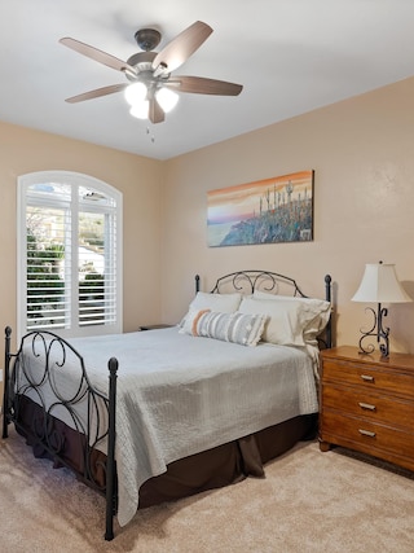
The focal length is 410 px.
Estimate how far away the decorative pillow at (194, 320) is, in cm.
395.5
